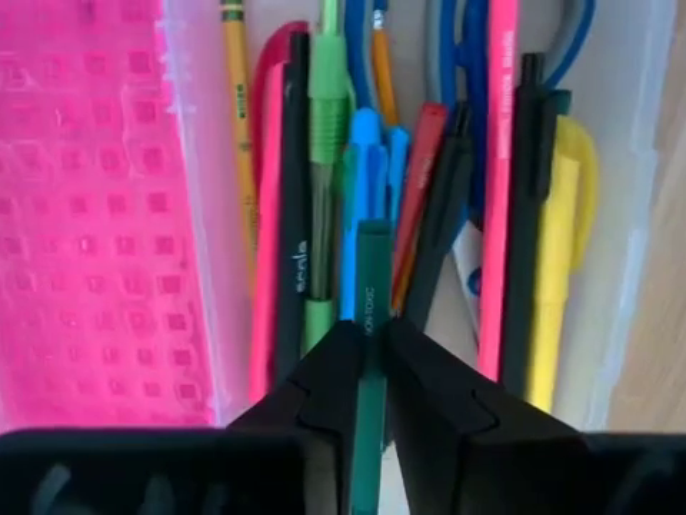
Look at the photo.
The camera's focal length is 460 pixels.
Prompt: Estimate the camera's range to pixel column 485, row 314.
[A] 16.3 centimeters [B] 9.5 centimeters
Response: A

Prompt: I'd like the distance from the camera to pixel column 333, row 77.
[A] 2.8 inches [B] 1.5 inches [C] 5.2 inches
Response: C

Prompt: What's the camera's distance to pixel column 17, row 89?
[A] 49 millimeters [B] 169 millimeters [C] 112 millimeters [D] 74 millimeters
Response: B

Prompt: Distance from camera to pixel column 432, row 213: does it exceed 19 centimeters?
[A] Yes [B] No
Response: B

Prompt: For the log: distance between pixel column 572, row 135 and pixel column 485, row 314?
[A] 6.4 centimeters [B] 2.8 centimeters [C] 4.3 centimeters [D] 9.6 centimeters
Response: A

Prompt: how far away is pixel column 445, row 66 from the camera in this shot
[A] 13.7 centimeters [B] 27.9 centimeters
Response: A

